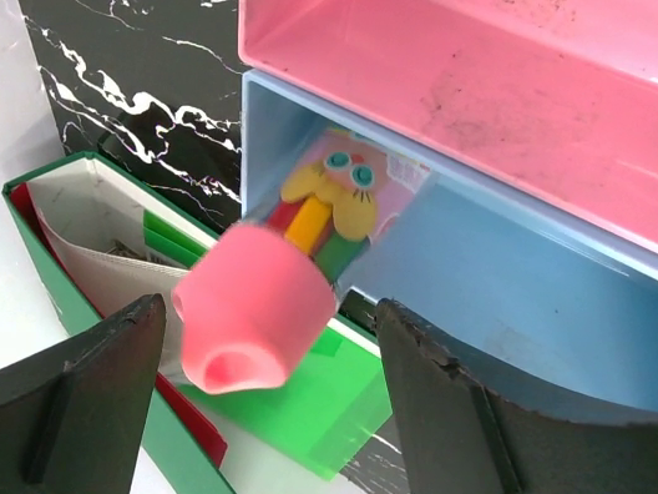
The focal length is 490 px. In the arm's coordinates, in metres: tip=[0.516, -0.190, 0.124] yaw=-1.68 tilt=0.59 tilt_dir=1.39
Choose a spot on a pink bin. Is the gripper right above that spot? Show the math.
Pink bin: pixel (475, 45)
Spot straight below the gripper: (270, 299)
Offset right in the image ~ 0.018 m
Offset up in the image ~ 0.052 m
Image right, in the arm's axes = (cos(yaw), sin(yaw)) = (cos(-1.68), sin(-1.68)) = (-0.109, -0.994)
Image up, in the arm's axes = (-sin(yaw), cos(yaw)) = (0.994, -0.109)
Move = offset right * image right + offset up * image up = 0.018 * (-0.109, -0.994) + 0.052 * (0.994, -0.109) = (0.050, -0.024) m
Goal = tip + move = (0.516, -0.190) + (0.050, -0.024) = (0.566, -0.214) m
Length of the move = sqrt(0.050**2 + (-0.024)**2) = 0.055 m
Lined up (within 0.02 m)? 0.055 >= 0.02, so no
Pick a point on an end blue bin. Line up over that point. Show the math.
End blue bin: pixel (525, 283)
Spot straight below the gripper: (270, 299)
Offset right in the image ~ 0.066 m
Offset up in the image ~ -0.028 m, after correcting for the viewing angle (in raw pixels, the point is above the landing spot)
Image right, in the arm's axes = (cos(yaw), sin(yaw)) = (cos(-1.68), sin(-1.68)) = (-0.109, -0.994)
Image up, in the arm's axes = (-sin(yaw), cos(yaw)) = (0.994, -0.109)
Move = offset right * image right + offset up * image up = 0.066 * (-0.109, -0.994) + (-0.028) * (0.994, -0.109) = (-0.035, -0.063) m
Goal = tip + move = (0.516, -0.190) + (-0.035, -0.063) = (0.481, -0.253) m
Length of the move = sqrt((-0.035)**2 + (-0.063)**2) = 0.072 m
Lined up to begin with (within 0.02 m)? 0.072 >= 0.02, so no
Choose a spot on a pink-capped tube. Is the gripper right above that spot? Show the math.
Pink-capped tube: pixel (252, 323)
Spot straight below the gripper: (270, 299)
Offset right in the image ~ 0.006 m, after correcting for the viewing angle (in raw pixels, the point is left of the landing spot)
Offset up in the image ~ 0.017 m, after correcting for the viewing angle (in raw pixels, the point is below the landing spot)
Image right, in the arm's axes = (cos(yaw), sin(yaw)) = (cos(-1.68), sin(-1.68)) = (-0.109, -0.994)
Image up, in the arm's axes = (-sin(yaw), cos(yaw)) = (0.994, -0.109)
Move = offset right * image right + offset up * image up = 0.006 * (-0.109, -0.994) + 0.017 * (0.994, -0.109) = (0.016, -0.008) m
Goal = tip + move = (0.516, -0.190) + (0.016, -0.008) = (0.532, -0.198) m
Length of the move = sqrt(0.016**2 + (-0.008)**2) = 0.018 m
Lined up (within 0.02 m)? 0.018 < 0.02, so yes
